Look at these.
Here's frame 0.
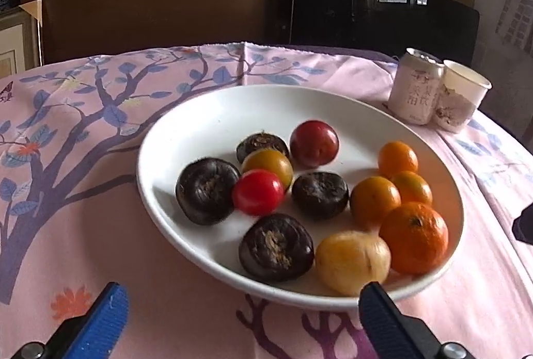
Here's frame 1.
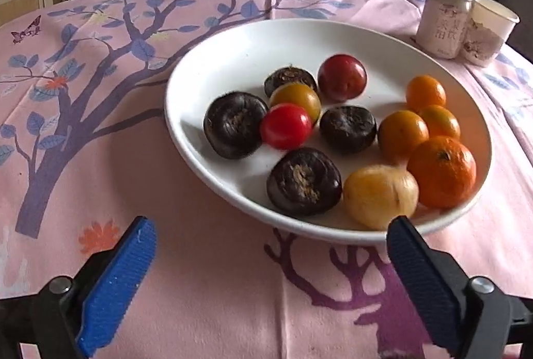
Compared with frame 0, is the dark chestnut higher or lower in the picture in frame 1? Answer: Higher.
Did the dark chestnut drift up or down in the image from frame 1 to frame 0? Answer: Down.
